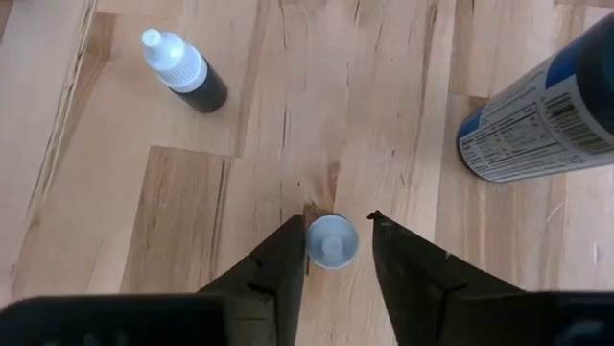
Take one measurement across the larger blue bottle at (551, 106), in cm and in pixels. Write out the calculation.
Actual size ≈ 3.2 cm
Edge pixels: (527, 72), (595, 166)
Apparent size = √((595 - 527)² + (166 - 72)²) = 116 px
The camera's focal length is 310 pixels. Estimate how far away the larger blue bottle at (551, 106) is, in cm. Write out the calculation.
Distance = focal length × actual size / apparent size = 310 × 3.2 / 116 = 8.6 cm
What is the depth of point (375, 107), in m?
0.140
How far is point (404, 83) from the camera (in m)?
0.141
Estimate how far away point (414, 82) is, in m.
0.141
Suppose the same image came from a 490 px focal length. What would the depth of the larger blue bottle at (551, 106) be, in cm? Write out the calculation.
Distance = focal length × actual size / apparent size = 490 × 3.2 / 116 = 13.5 cm
